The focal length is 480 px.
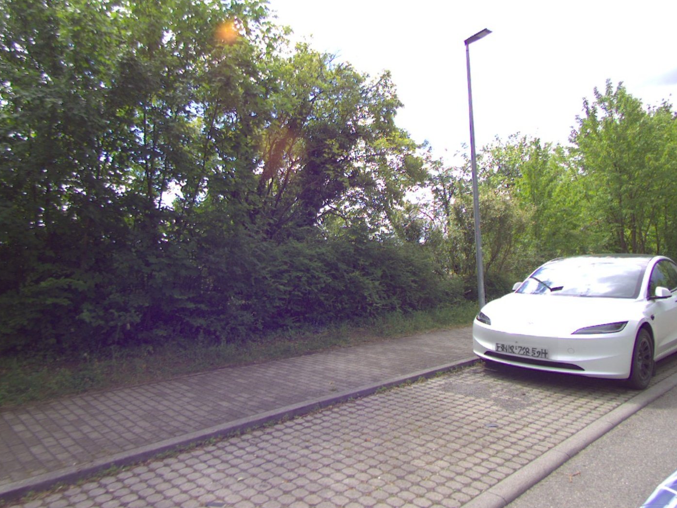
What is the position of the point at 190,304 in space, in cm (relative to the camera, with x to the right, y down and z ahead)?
(-209, 68, 661)

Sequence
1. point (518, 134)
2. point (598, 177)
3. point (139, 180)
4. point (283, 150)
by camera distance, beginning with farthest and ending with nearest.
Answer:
point (518, 134), point (598, 177), point (283, 150), point (139, 180)

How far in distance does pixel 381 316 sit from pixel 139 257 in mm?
4728

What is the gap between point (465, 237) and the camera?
12.7m

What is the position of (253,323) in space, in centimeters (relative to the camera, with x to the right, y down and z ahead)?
(-144, 114, 806)

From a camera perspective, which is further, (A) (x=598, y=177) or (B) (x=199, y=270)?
(A) (x=598, y=177)

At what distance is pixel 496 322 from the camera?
6060mm

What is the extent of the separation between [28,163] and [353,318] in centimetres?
589

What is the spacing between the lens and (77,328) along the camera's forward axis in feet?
19.7

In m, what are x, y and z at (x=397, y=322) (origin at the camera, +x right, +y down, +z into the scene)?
(1.11, 1.25, 9.31)

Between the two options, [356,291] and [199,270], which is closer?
[199,270]

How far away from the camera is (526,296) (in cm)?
659

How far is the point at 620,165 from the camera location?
2027 cm

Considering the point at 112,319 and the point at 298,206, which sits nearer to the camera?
the point at 112,319

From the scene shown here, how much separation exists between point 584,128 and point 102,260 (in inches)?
770

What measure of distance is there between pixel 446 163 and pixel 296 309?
8.45 meters

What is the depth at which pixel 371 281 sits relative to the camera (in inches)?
349

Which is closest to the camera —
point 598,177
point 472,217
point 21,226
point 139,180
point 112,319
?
point 21,226

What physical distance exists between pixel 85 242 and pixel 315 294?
3887mm

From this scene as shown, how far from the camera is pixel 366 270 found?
9436 mm

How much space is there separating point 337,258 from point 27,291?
4.89 metres

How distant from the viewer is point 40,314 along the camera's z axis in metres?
5.80

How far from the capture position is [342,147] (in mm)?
10099
